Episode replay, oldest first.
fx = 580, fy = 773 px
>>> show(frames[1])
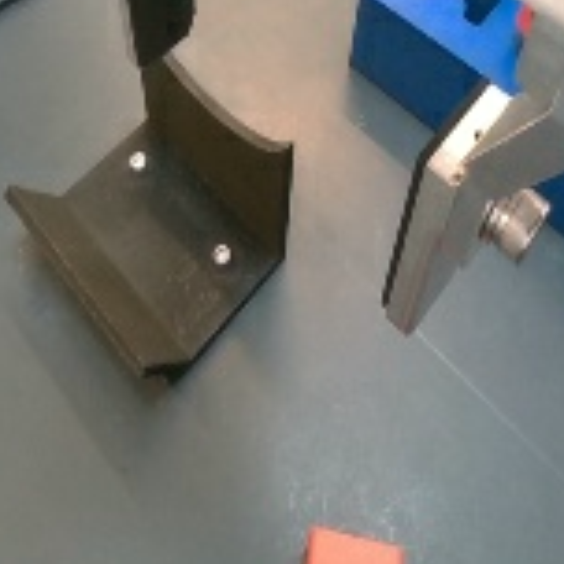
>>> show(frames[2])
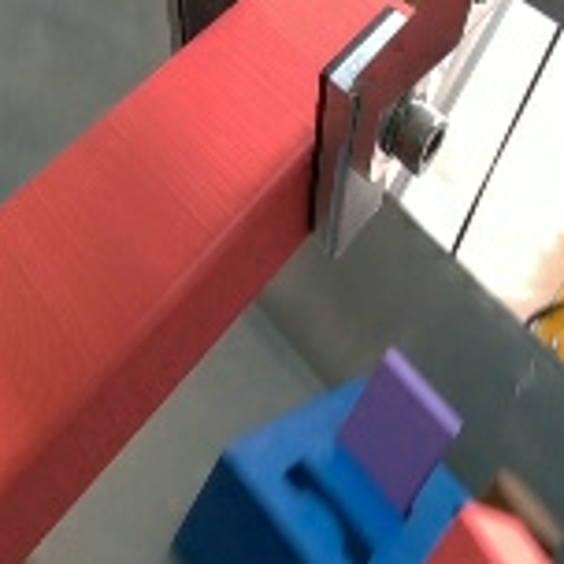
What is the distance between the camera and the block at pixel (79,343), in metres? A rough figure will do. 0.10 m
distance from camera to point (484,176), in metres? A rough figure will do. 0.65 m
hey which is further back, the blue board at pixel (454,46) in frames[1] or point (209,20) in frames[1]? point (209,20) in frames[1]
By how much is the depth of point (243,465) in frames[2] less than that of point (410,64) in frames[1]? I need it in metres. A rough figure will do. 0.11 m
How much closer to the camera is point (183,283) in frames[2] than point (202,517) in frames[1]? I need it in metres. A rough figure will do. 0.18 m
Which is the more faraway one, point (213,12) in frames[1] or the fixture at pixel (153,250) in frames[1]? point (213,12) in frames[1]
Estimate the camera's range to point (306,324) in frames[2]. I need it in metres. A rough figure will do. 0.57 m
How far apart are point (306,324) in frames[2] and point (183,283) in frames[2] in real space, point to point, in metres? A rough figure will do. 0.47 m
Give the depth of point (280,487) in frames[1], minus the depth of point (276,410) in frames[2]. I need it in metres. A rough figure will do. -0.17 m
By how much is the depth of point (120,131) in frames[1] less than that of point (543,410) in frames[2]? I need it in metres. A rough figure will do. 0.13 m
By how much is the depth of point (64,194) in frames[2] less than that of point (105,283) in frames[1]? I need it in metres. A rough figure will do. 0.19 m
